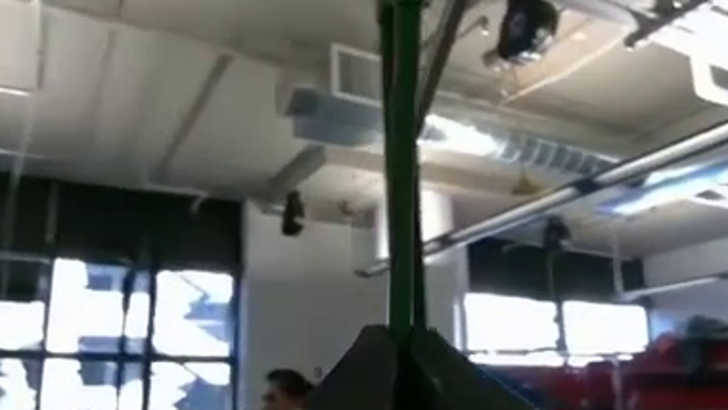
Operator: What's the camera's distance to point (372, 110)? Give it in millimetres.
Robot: 3055 mm
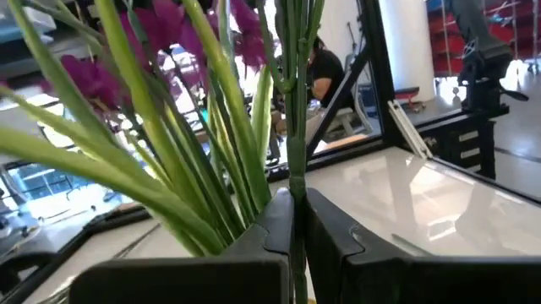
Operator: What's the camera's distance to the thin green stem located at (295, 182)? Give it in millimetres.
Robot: 102 mm
